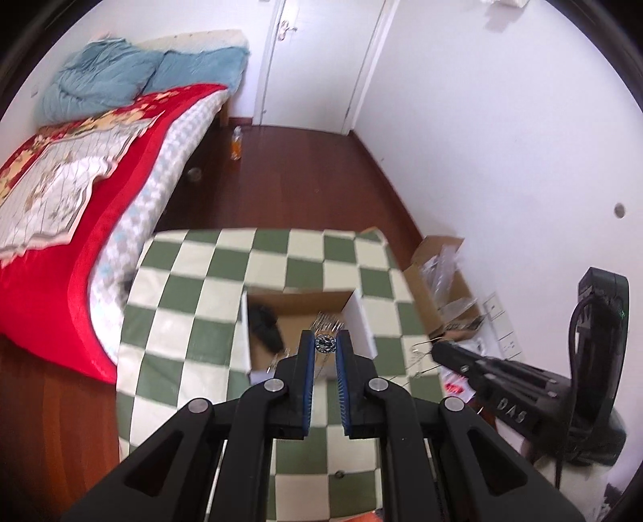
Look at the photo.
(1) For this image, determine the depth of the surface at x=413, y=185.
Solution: It's 135.7 cm away.
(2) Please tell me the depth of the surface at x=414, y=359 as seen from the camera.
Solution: The surface at x=414, y=359 sits about 42.7 cm away.
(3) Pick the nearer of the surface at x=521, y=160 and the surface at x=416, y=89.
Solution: Pretty sure it's the surface at x=521, y=160.
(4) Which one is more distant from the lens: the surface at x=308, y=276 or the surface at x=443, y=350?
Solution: The surface at x=308, y=276 is deeper.
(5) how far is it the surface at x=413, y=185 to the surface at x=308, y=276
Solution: Roughly 117.0 cm.
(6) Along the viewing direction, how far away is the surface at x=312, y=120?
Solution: The surface at x=312, y=120 sits about 204.1 cm away.
